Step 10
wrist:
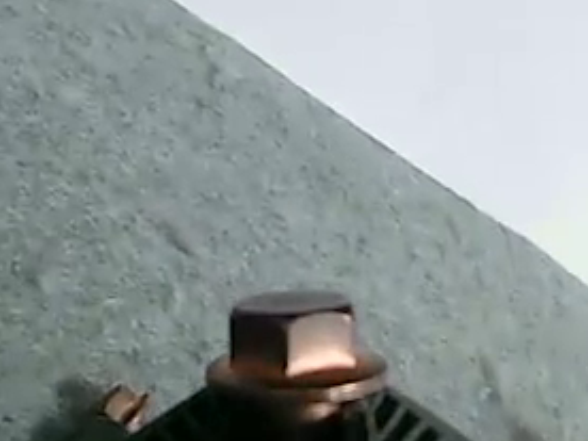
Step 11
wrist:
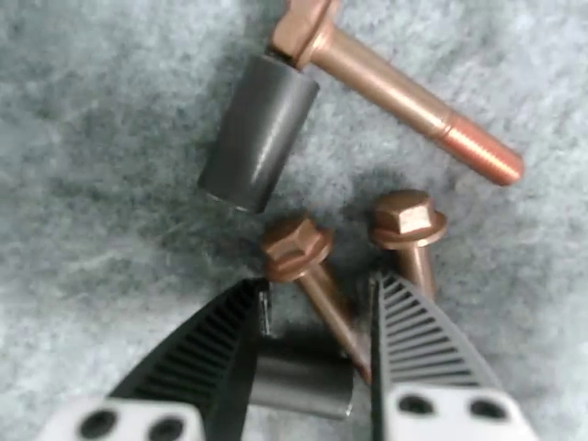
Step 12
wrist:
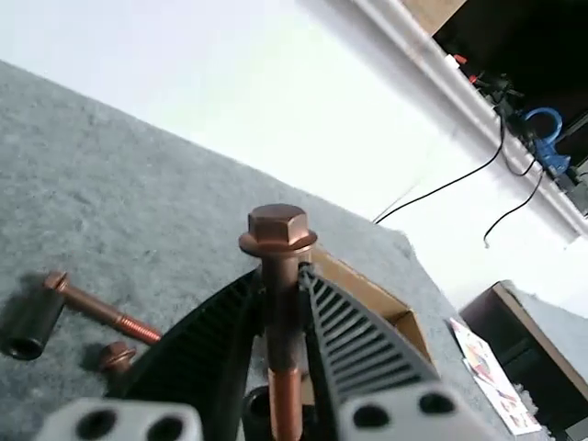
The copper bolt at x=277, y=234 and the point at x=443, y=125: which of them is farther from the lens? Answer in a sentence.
Between the copper bolt at x=277, y=234 and the point at x=443, y=125, the greater distance from the camera belongs to the point at x=443, y=125.
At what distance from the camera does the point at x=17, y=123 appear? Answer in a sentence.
Along the camera's viewing axis, the point at x=17, y=123 is 0.327 meters out.
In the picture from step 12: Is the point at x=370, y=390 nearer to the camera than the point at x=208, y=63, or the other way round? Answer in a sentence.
Depth-wise, of the point at x=208, y=63 and the point at x=370, y=390, the nearer is the point at x=370, y=390.
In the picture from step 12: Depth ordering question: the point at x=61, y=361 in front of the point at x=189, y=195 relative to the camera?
Yes.
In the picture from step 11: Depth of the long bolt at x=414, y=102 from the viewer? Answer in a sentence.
Seen from the camera, the long bolt at x=414, y=102 lies at a depth of 0.102 meters.
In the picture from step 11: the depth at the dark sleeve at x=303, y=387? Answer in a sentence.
The dark sleeve at x=303, y=387 appears at a camera distance of 0.113 meters.
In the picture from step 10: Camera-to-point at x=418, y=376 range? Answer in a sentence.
The image puts the point at x=418, y=376 at a depth of 0.400 meters.
